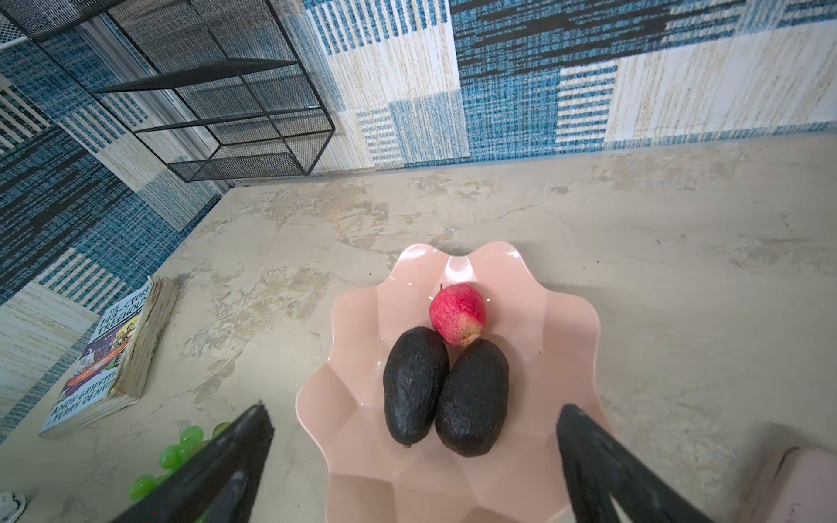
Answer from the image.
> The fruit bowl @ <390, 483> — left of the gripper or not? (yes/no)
yes
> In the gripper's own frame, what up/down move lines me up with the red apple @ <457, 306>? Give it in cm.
down by 7.2
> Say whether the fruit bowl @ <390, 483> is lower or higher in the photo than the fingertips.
lower
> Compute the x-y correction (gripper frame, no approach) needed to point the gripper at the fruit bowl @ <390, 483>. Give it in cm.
left by 1.7; down by 16.9
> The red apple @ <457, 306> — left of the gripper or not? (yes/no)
no
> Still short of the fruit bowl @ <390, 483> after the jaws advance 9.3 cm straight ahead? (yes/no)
no
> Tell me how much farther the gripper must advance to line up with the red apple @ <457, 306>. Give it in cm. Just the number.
16.2
